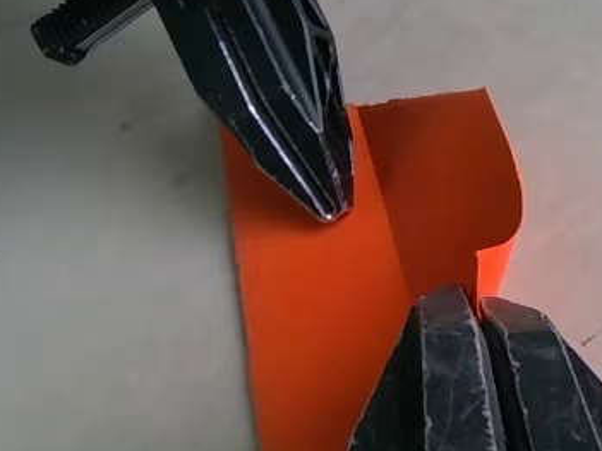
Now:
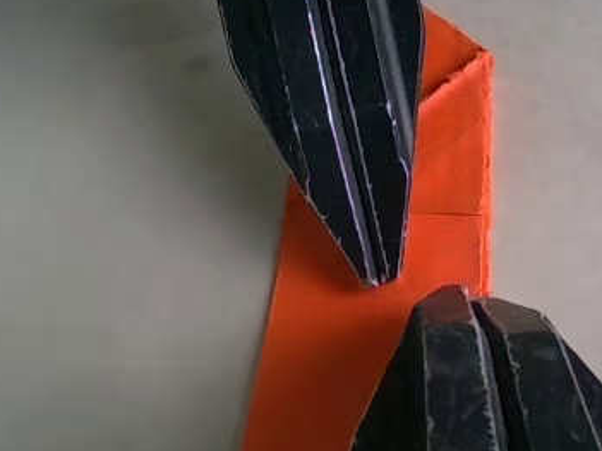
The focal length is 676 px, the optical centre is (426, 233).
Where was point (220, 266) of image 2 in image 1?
[215, 327]
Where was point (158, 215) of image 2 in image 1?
[166, 299]
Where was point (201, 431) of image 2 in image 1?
[208, 450]
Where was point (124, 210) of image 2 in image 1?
[141, 301]
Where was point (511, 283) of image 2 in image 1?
hidden
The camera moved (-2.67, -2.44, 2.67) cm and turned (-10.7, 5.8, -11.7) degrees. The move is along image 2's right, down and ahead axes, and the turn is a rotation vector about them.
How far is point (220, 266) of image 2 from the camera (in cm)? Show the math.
Match in image 1: (215, 327)
Lens distortion: small
Without the rotation = (215, 327) rotated by (10.7, -5.8, 11.7) degrees = (136, 149)
Disparity in y = 149 − 266 = -117 px
Pixels from centre = 149 − 233 = -84 px
Depth = (focal length × move down − pixels from centre × move ahead) ÷ disparity = (676 × (-2.44) − (-84) × 2.67) ÷ (-117) = (-1649.44 − (-224.28)) ÷ (-117) = -1425.16 ÷ (-117) = 12.2 cm
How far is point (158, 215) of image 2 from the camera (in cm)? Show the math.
Match in image 1: (166, 299)
Lens distortion: small
Without the rotation = (166, 299) rotated by (10.7, -5.8, 11.7) degrees = (87, 109)
Disparity in y = 109 − 215 = -106 px
Pixels from centre = 109 − 233 = -124 px
Depth = (focal length × move down − pixels from centre × move ahead) ÷ disparity = (676 × (-2.44) − (-124) × 2.67) ÷ (-106) = (-1649.44 − (-331.08)) ÷ (-106) = -1318.36 ÷ (-106) = 12.4 cm
